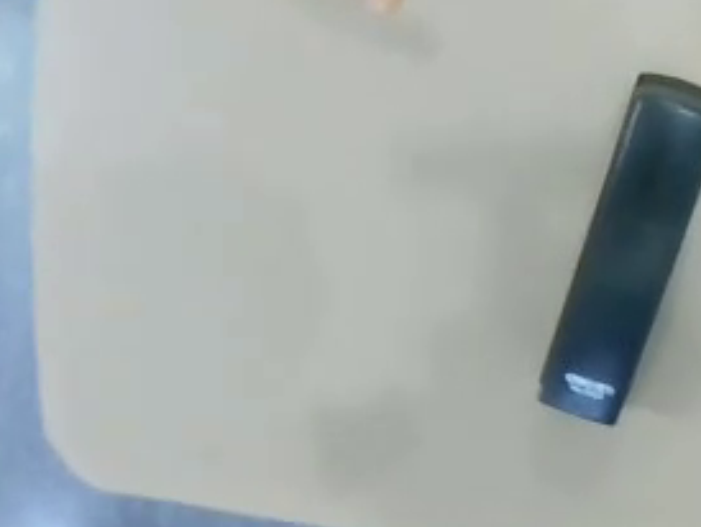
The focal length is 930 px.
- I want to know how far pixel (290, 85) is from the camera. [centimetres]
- 35.4 cm
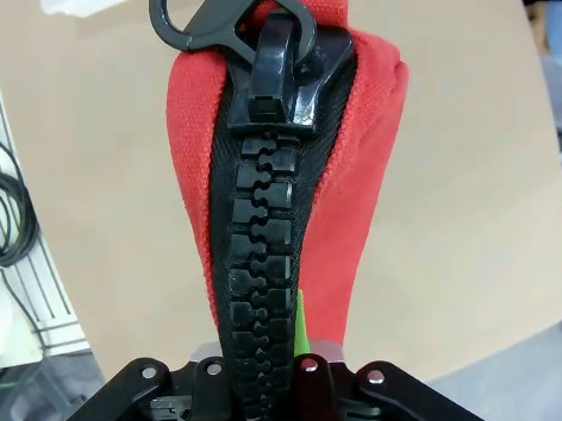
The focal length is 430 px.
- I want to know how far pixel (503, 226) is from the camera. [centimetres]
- 45.5 cm
